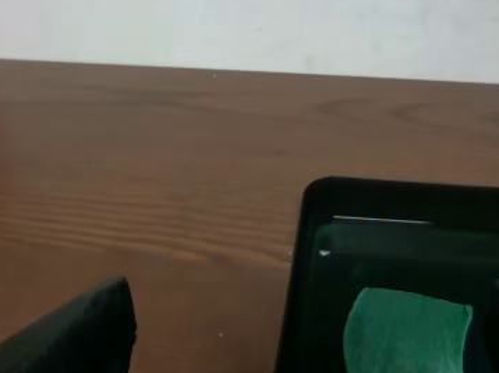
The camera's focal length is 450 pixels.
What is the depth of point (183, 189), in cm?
39.6
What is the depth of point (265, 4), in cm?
57.6
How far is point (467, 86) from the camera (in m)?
0.591
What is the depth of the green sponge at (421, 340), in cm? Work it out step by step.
Actual span ≈ 6.4 cm
Endpoints: (344, 340), (464, 340)
Apparent span = 464 - 344 = 120 px
Distance from the camera = focal length × actual span / apparent span = 450 × 6.4 / 120 = 24.0 cm
